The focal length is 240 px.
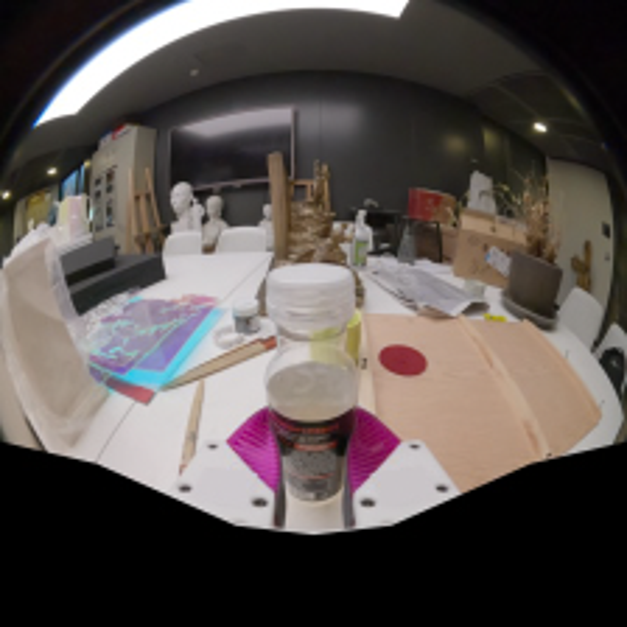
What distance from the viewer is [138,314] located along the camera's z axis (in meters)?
0.487

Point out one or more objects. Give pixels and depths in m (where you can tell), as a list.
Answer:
- small bottle (359, 244): 0.864 m
- white table (390, 303): 0.654 m
- white tub-like container (312, 300): 0.086 m
- clear bottle (312, 421)
- dark red disc (401, 359): 0.417 m
- tan board (471, 393): 0.327 m

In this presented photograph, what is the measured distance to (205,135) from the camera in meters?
1.940

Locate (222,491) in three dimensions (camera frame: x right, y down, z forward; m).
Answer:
(-0.032, 0.062, 0.062)

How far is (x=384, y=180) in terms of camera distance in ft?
7.355

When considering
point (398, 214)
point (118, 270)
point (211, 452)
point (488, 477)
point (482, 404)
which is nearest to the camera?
point (211, 452)

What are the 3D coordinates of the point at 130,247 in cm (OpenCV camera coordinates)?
(-198.8, -69.3, 199.0)

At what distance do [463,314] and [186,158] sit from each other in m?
2.926

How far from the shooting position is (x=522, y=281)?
55.5 cm

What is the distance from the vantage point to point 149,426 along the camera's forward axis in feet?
0.843

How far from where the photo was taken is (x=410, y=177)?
2.206 meters

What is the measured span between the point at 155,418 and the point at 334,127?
9.023ft

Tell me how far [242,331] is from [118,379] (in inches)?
11.07

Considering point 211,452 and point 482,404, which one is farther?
point 482,404

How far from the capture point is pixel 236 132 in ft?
6.413

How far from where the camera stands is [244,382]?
0.367 m

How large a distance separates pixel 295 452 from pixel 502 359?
507mm

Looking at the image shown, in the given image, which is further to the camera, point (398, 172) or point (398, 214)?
point (398, 172)
